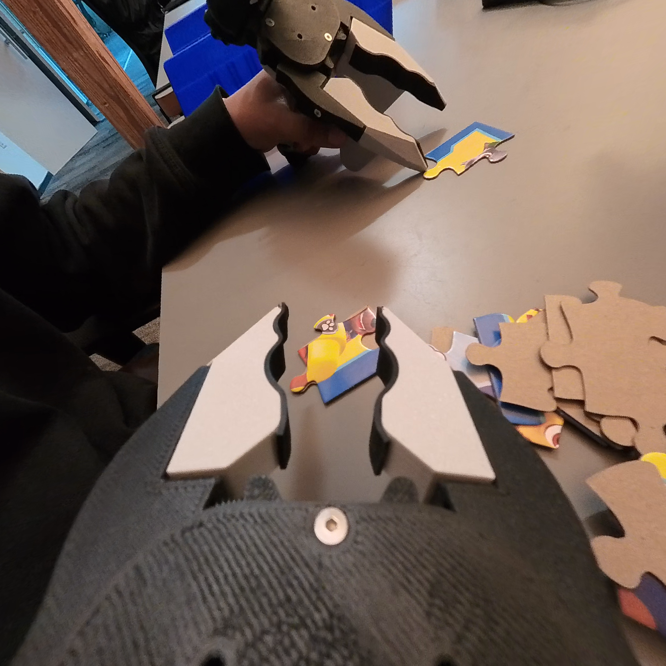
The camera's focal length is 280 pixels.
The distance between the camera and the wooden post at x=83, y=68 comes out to 121 cm.
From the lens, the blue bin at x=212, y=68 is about 32 cm away.
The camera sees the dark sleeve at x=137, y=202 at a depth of 29 cm.
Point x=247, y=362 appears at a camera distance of 9 cm.
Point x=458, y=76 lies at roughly 30 cm from the camera.
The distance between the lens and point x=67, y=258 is 28 cm.
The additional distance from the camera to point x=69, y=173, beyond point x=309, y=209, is 286 cm.
